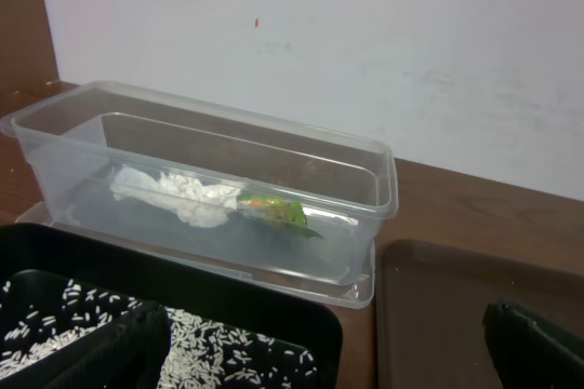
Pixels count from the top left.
Camera distance of the black tray at 22,247 in cm? Round it.
Answer: 27 cm.
Compute the lateral displacement of the black tray at 22,247 from the center of the fingertips. Measure in cm. Round it.
Answer: 24 cm left.
